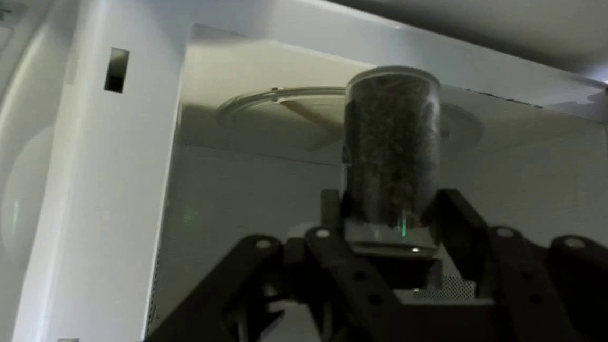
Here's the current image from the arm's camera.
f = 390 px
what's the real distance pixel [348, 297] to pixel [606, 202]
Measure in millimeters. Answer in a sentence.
As the crow flies, pixel [348, 297] to pixel [606, 202] is 353 millimetres.
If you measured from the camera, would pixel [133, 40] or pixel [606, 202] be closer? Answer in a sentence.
From the camera's viewpoint, the closer of pixel [133, 40] and pixel [606, 202] is pixel [133, 40].
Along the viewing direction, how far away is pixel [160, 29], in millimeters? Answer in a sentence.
From where the picture was taken, pixel [160, 29] is about 217 millimetres away.
